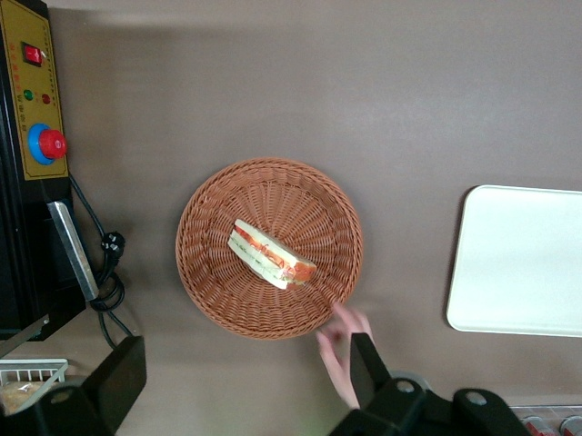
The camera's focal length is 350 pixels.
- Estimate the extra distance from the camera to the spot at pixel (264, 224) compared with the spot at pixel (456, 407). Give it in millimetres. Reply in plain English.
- The extra depth of the spot at pixel (264, 224) over the spot at pixel (456, 407) is 482 mm.
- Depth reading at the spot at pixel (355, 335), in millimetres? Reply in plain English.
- Relative to the camera, the spot at pixel (355, 335) sits at a depth of 145 mm.
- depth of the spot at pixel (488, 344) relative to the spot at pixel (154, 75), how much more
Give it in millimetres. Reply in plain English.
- Relative to the camera, the spot at pixel (488, 344) is deeper than the spot at pixel (154, 75) by 95 mm.
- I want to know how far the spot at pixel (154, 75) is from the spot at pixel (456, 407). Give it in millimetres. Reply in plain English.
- The straight-line distance between the spot at pixel (154, 75) and the spot at pixel (456, 407) is 596 mm.
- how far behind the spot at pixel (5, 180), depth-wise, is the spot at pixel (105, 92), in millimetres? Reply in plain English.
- The depth of the spot at pixel (105, 92) exceeds that of the spot at pixel (5, 180) by 116 mm.
